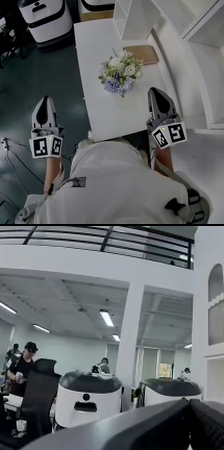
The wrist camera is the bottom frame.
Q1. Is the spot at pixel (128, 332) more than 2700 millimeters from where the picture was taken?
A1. no

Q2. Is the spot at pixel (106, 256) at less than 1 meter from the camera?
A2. no

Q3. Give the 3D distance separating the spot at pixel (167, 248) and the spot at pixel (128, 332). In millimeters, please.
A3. Around 1699 millimeters, point to point.

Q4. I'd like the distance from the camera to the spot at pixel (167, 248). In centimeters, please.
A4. Depth: 240.4 centimeters.

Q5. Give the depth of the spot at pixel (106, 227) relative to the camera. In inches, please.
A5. Roughly 102.0 inches.

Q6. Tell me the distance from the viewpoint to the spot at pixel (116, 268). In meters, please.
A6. It's about 2.240 meters away.

